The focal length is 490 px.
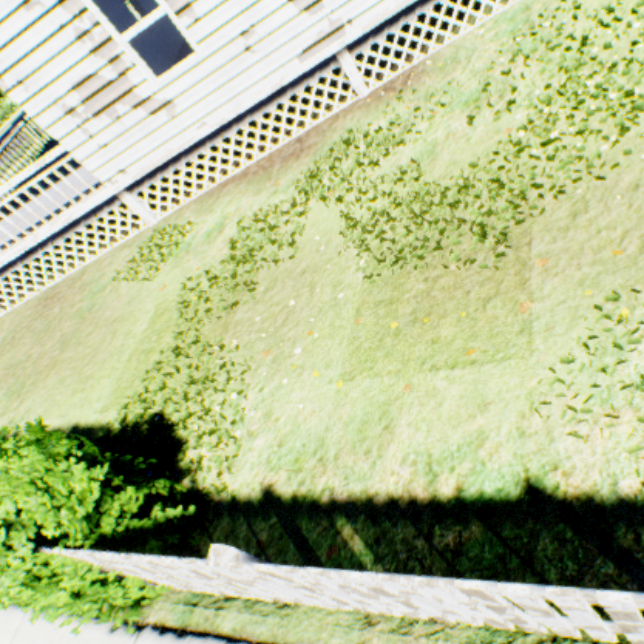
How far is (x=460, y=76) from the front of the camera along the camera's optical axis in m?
7.69

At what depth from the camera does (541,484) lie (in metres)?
3.33

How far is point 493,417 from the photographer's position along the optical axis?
152 inches

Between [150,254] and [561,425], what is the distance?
27.1 feet

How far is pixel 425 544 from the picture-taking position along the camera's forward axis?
3.56 m

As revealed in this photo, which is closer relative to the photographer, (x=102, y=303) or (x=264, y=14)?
(x=264, y=14)

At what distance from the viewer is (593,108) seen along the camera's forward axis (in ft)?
17.8

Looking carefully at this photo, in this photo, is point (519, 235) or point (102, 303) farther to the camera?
point (102, 303)

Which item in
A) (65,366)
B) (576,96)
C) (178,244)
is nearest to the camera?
(576,96)

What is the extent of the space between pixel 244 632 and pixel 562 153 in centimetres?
562

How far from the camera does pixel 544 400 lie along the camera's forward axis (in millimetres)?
3601

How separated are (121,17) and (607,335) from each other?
14.7 metres

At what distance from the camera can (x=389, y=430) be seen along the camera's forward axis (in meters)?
4.37

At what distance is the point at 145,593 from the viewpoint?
14.2 feet

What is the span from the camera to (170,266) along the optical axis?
9.15 metres

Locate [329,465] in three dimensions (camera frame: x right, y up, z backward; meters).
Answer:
(0.10, -1.32, -4.52)

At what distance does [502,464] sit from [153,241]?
836cm

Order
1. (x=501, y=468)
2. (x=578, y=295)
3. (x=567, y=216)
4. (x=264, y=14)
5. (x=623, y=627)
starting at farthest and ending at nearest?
(x=264, y=14) → (x=567, y=216) → (x=578, y=295) → (x=501, y=468) → (x=623, y=627)

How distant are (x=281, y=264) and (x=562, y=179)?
383 cm

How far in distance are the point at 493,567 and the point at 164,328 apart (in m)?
6.05

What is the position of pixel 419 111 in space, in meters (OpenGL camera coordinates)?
(1.57, 3.28, -7.71)

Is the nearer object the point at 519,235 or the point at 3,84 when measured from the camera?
the point at 519,235

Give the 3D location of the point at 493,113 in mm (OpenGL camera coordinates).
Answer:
(2359, 2834, -6559)
